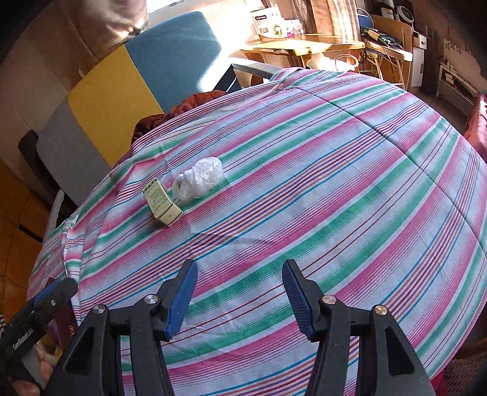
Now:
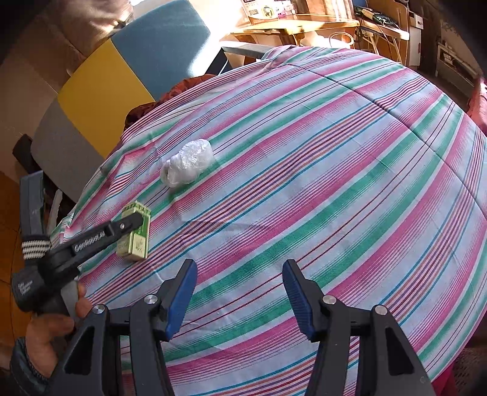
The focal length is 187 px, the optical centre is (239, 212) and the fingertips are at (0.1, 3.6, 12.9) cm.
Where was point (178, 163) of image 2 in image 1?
[191, 178]
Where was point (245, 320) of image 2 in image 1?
[249, 325]
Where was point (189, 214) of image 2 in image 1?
[198, 226]
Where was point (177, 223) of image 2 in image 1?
[186, 234]
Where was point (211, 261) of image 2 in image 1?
[218, 271]
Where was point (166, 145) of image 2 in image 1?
[177, 159]
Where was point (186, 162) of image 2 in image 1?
[199, 178]
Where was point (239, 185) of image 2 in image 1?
[246, 203]
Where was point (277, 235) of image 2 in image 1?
[280, 250]
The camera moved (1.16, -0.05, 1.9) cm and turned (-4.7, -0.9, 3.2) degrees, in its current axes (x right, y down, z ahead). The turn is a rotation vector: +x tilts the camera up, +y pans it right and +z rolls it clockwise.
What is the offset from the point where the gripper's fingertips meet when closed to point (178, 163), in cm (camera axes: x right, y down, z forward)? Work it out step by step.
In image 1: (191, 178)
Lens distortion: too large to triangulate
Depth by eye ≈ 21.1 cm
Right of the camera ≈ -7.3 cm
Down from the camera ≈ -6.0 cm
Offset = (right, down, depth) − fingertips = (-7.3, -6.0, 21.1) − (0.1, 3.6, 12.9) = (-7.4, -9.6, 8.2) cm
Would the fingertips close on that exact spot? no
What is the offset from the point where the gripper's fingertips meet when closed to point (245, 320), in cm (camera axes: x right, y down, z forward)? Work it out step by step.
In image 1: (249, 325)
Lens distortion: too large to triangulate
Depth by eye ≈ 14.5 cm
Right of the camera ≈ 0.6 cm
Down from the camera ≈ 9.4 cm
Offset = (right, down, depth) − fingertips = (0.6, 9.4, 14.5) − (0.1, 3.6, 12.9) = (0.5, 5.8, 1.6) cm
Would the fingertips close on that exact spot? no
